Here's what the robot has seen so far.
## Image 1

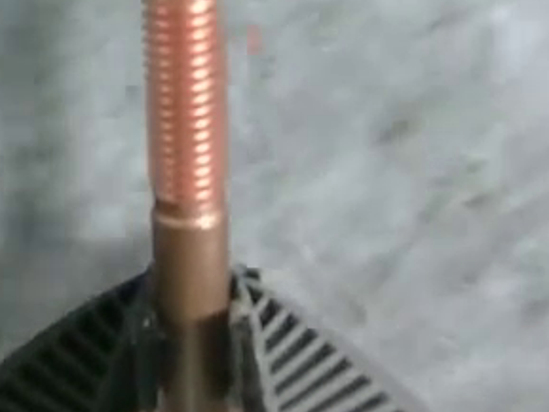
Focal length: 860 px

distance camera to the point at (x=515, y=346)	158mm.
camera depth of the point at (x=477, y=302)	152mm.
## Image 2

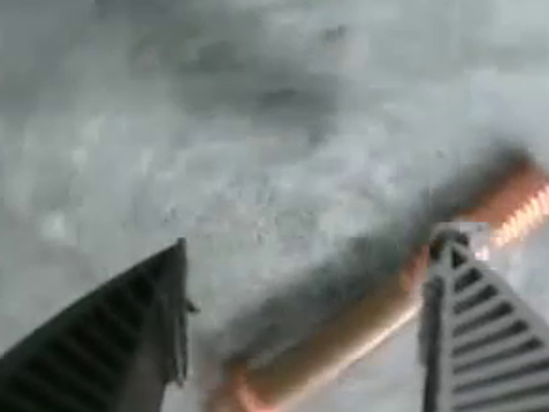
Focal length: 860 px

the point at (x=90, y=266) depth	160mm.
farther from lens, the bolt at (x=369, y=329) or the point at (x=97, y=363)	The bolt at (x=369, y=329).
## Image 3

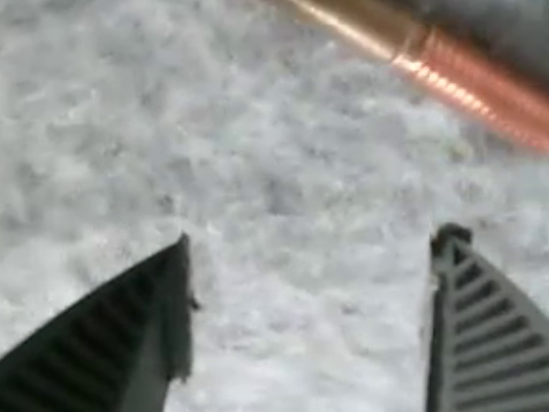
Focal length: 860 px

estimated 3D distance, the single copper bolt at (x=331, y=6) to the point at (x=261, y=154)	33mm.
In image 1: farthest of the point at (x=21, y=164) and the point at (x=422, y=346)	The point at (x=422, y=346).
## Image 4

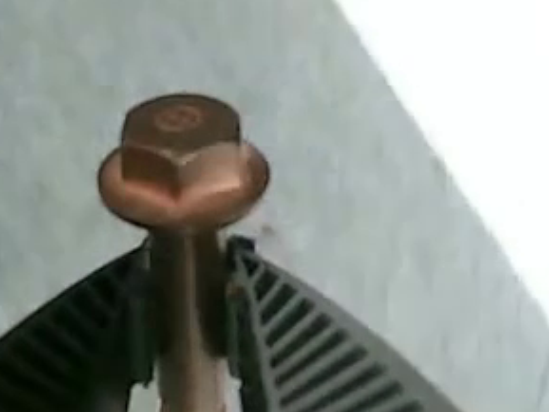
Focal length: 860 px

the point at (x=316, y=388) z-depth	94mm.
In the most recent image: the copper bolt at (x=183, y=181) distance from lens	99mm.
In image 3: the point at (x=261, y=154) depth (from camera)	142mm.
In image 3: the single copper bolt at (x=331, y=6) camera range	117mm.
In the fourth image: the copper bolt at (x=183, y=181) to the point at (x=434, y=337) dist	414mm.
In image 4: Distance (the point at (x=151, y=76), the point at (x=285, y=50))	95mm.
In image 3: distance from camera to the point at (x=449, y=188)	139mm.
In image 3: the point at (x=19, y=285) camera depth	171mm.
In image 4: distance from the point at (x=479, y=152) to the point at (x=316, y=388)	472mm.
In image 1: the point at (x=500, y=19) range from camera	127mm.
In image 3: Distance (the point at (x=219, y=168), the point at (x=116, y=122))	19mm.
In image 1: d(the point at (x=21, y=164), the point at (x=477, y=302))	80mm.
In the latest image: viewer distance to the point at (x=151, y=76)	448mm.
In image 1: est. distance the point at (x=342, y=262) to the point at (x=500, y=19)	46mm.
